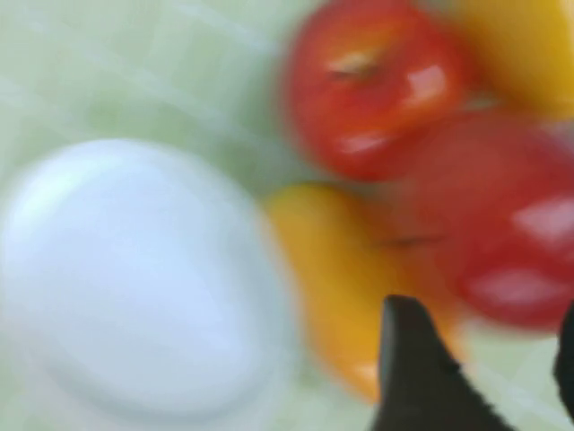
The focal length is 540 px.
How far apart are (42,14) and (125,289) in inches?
6.61

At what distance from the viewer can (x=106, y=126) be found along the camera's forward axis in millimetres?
315

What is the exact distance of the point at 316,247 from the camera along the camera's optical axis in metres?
0.24

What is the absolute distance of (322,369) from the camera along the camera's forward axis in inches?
11.70

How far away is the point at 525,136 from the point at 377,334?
0.330ft

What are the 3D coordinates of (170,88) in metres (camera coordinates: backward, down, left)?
(-0.303, -0.075, 0.063)

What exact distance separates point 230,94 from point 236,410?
17.8cm

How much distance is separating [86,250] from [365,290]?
18.2 centimetres

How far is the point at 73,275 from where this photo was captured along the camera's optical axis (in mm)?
333

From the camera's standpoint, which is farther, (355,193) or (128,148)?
(128,148)

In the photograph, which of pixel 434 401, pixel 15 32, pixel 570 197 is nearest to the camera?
pixel 434 401

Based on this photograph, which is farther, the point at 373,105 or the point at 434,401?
the point at 373,105

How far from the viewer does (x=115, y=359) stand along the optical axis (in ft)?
1.09

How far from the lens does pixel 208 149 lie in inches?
11.81

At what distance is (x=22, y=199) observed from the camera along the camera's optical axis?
322 mm

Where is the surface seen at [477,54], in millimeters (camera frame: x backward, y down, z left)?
(-229, -71, -82)

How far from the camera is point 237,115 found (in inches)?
11.61

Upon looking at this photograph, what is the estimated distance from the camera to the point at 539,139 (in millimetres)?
173

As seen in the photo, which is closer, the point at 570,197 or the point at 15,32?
the point at 570,197

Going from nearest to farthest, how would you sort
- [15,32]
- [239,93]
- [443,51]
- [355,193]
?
[443,51] < [355,193] < [239,93] < [15,32]

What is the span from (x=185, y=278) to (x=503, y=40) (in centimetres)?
20.2

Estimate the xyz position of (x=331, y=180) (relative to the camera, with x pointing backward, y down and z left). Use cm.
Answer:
(-28.2, -2.2, -2.5)

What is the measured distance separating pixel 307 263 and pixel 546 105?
11.8 cm
